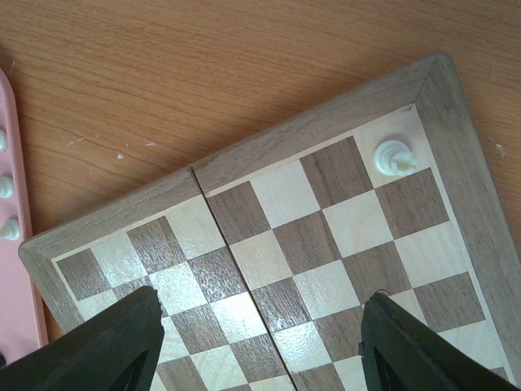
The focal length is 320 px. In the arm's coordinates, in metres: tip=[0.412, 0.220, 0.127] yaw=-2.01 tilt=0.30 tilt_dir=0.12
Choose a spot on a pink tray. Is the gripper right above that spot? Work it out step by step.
Pink tray: pixel (22, 322)
Going straight down, the gripper lands at: (290, 225)
Gap right in the picture: about -0.217 m
Gap up in the picture: about -0.101 m
Picture right, in the arm's axes = (cos(yaw), sin(yaw)) = (cos(-2.01), sin(-2.01)) = (-0.425, -0.905)
Picture up, in the arm's axes = (-sin(yaw), cos(yaw)) = (0.905, -0.425)
Move = gap right * picture right + gap up * picture up = -0.217 * (-0.425, -0.905) + (-0.101) * (0.905, -0.425) = (0.001, 0.239) m
New position = tip + move = (0.412, 0.220) + (0.001, 0.239) = (0.413, 0.459) m
Length of the move = sqrt(0.001^2 + 0.239^2) = 0.239 m
Lined up (within 0.02 m)? 0.239 >= 0.02, so no
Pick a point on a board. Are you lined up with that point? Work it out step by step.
Board: pixel (264, 243)
Going straight down, the gripper lands at: (290, 225)
Gap right in the picture: about -0.014 m
Gap up in the picture: about -0.012 m
Picture right, in the arm's axes = (cos(yaw), sin(yaw)) = (cos(-2.01), sin(-2.01)) = (-0.425, -0.905)
Picture up, in the arm's axes = (-sin(yaw), cos(yaw)) = (0.905, -0.425)
Move = gap right * picture right + gap up * picture up = -0.014 * (-0.425, -0.905) + (-0.012) * (0.905, -0.425) = (-0.005, 0.018) m
New position = tip + move = (0.412, 0.220) + (-0.005, 0.018) = (0.407, 0.238) m
Length of the move = sqrt((-0.005)^2 + 0.018^2) = 0.019 m
Lined up (within 0.02 m)? 0.019 < 0.02, so yes
